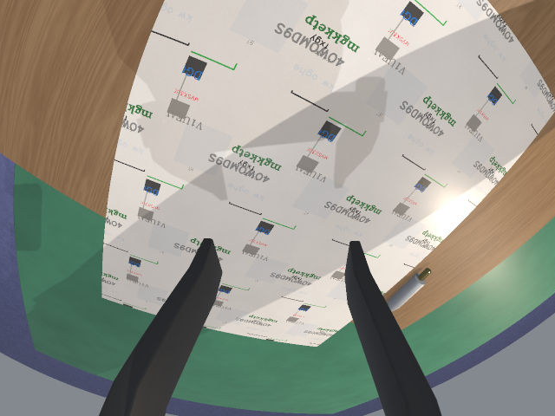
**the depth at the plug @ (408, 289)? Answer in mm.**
205 mm.

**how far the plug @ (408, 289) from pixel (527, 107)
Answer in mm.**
156 mm.

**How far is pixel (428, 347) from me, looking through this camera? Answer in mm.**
327 mm.

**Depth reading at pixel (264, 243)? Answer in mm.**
174 mm.

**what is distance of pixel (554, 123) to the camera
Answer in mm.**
124 mm.

